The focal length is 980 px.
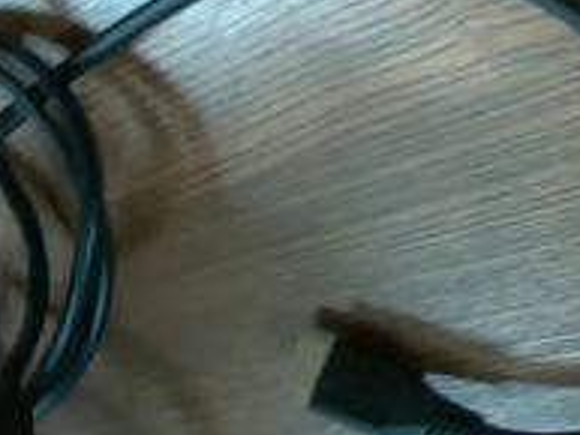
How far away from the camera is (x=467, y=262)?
0.762ft

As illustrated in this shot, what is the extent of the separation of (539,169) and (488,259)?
0.027 metres

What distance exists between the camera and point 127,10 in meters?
0.248

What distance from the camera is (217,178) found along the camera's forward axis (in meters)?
0.257

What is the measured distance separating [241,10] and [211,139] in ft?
0.119

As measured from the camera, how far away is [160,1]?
23.8cm

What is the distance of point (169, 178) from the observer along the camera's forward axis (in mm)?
264

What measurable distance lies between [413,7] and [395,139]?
0.033 meters

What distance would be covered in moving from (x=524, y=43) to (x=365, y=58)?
0.038 m

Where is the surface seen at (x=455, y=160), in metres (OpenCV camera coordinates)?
(0.038, -0.013, 0.222)

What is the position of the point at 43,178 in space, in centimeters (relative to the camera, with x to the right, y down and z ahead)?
(-6.7, -1.2, 28.6)

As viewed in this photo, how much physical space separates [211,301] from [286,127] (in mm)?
60

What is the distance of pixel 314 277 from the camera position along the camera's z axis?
25.6cm

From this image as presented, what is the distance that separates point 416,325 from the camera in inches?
9.73

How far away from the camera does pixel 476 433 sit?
0.248 m

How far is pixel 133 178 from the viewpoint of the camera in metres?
0.270

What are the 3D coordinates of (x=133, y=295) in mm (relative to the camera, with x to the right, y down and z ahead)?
(-42, 21, 288)
